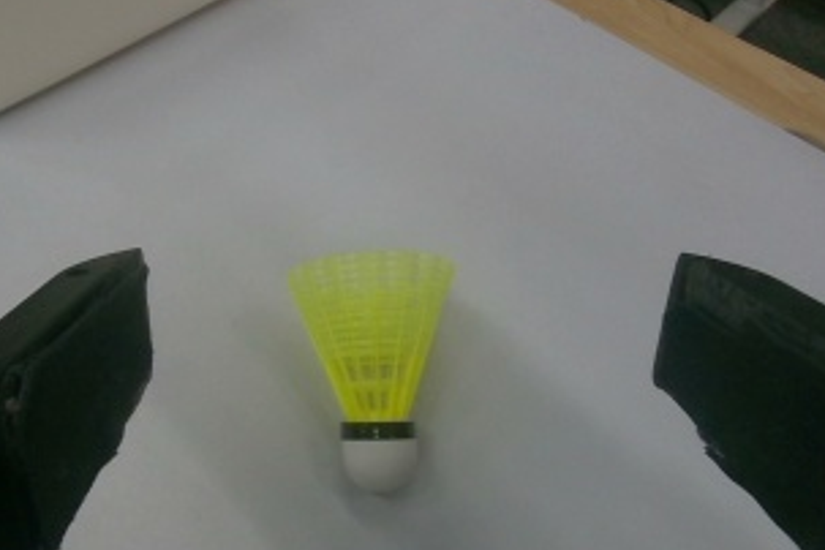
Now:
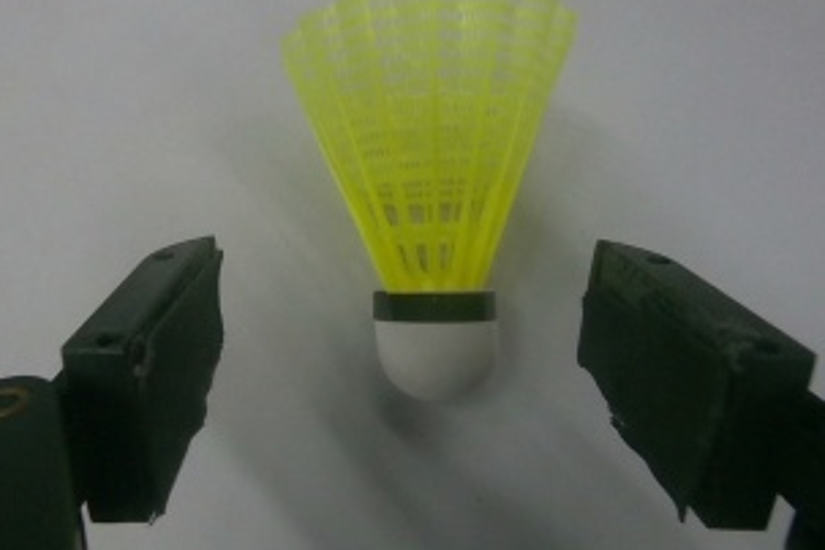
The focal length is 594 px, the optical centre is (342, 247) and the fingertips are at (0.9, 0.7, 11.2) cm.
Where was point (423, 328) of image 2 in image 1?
[372, 444]
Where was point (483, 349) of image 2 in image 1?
[409, 457]
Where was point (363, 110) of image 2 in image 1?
[336, 315]
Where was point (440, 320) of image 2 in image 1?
[382, 439]
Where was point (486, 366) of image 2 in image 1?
[412, 468]
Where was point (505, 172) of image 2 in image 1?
[417, 349]
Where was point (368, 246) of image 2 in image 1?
[338, 393]
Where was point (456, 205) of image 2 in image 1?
[389, 369]
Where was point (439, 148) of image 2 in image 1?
[379, 336]
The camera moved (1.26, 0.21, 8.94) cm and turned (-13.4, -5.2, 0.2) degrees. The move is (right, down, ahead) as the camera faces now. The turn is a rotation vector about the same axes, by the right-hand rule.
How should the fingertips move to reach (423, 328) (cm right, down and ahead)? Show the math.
In image 1: (372, 444)
Lens distortion: small, but the point shifts too little to triangulate reliably
Depth by eye ~ 12.1 cm
Right of the camera = (x - centre x) * depth / focal length = (423 - 342) * 12.1 / 594 = 1.7 cm
Down from the camera = (y - centre y) * depth / focal length = (328 - 247) * 12.1 / 594 = 1.7 cm
Offset = (right, down, depth) - fingertips = (1.7, 1.7, 12.1) - (0.9, 0.7, 11.2) = (0.8, 1.0, 0.9) cm
Between the fingers? maybe
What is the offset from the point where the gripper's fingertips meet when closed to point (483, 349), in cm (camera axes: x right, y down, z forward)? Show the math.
In image 1: (409, 457)
Lens distortion: small
Corrected for the turn = (409, 457) rotated by (13.4, 5.2, -0.2) degrees = (460, 312)
Parallax in y = 312 - 349 = -37 px
Pixels from centre = 312 - 247 = 65 px
Depth = (focal length * move down - pixels from centre * move ahead) / parallax = (594 * 0.21 - 65 * 8.94) / (-37) = (124.74 - 581.1) / (-37) = -456.36 / (-37) = 12.3 cm
Right of the camera = (x - centre x) * depth / focal length = (483 - 342) * 12.3 / 594 = 2.9 cm
Down from the camera = (y - centre y) * depth / focal length = (349 - 247) * 12.3 / 594 = 2.1 cm
Offset = (right, down, depth) - fingertips = (2.9, 2.1, 12.3) - (0.9, 0.7, 11.2) = (2.0, 1.4, 1.1) cm
Between the fingers? maybe
